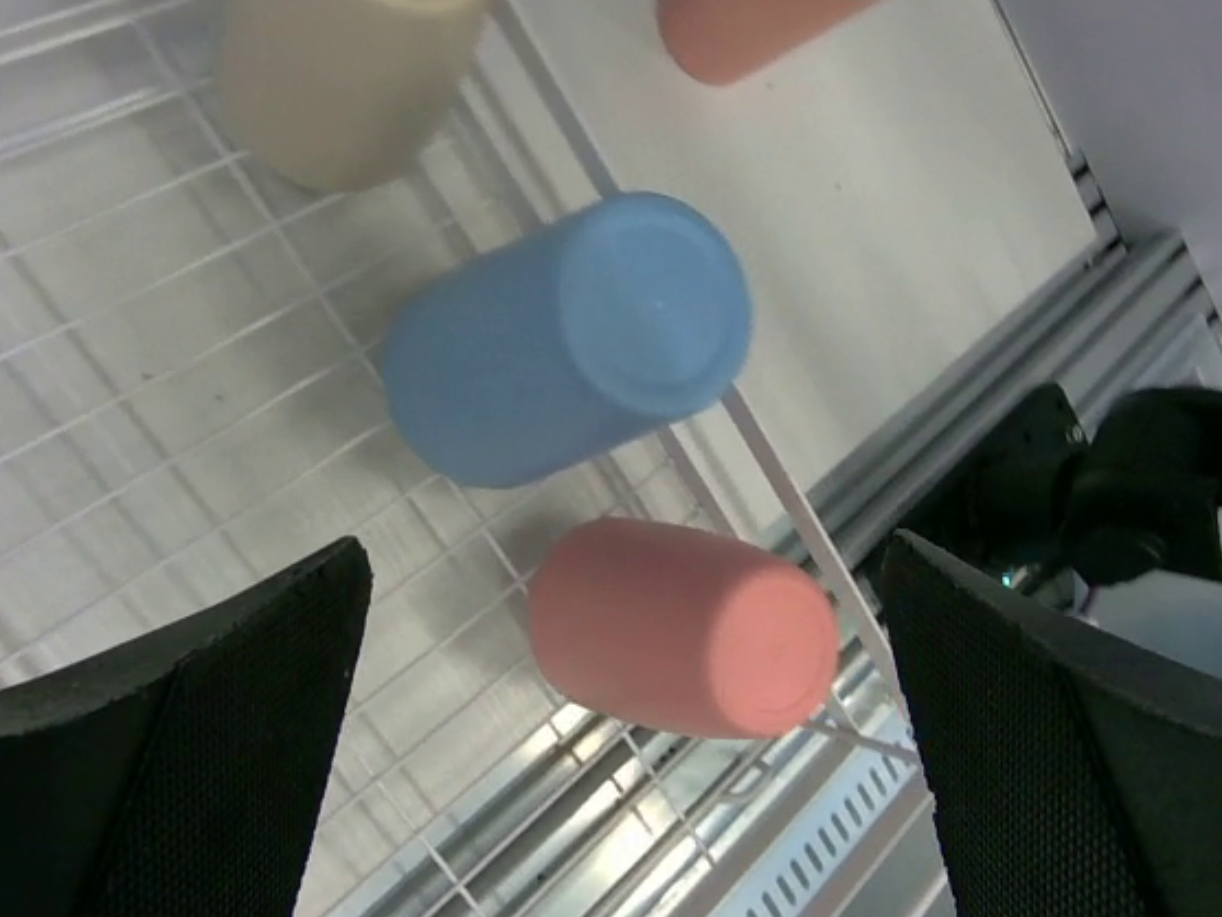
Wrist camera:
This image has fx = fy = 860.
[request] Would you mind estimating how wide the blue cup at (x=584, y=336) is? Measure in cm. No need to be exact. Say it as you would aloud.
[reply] six centimetres
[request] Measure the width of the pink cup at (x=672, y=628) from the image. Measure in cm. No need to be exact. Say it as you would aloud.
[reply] six centimetres
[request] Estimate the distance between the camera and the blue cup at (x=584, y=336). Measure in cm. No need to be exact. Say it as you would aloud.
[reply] twenty-one centimetres
